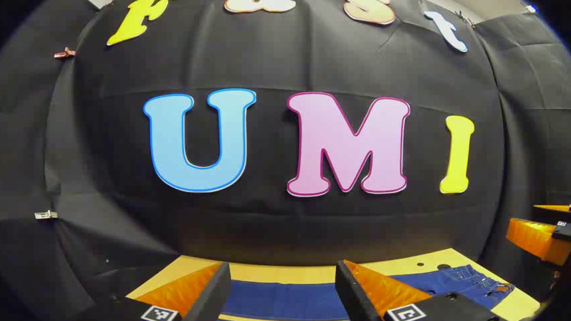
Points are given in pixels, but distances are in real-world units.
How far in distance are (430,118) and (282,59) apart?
0.491m

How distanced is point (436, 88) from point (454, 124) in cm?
15.5

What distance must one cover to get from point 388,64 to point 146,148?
784 mm

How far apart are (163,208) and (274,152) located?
1.344ft

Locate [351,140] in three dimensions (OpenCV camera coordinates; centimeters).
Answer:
(17.7, -6.1, 55.2)

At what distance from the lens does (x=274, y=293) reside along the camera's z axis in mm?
514

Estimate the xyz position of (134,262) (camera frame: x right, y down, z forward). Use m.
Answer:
(-0.607, 0.455, 0.600)

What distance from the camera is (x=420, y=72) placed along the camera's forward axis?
1.705 ft

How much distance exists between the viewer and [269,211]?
0.587 meters

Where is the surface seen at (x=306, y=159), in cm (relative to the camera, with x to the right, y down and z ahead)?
(5.6, -0.3, 55.7)

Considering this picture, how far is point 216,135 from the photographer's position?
543mm

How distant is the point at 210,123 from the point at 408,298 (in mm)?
569

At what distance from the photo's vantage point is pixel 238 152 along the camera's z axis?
0.546 m

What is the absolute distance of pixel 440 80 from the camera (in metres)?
0.521

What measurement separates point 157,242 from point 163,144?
41.1 cm

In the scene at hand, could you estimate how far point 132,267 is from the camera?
0.591 m

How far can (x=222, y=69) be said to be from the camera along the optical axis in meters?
0.525

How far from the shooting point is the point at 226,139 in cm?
54.0
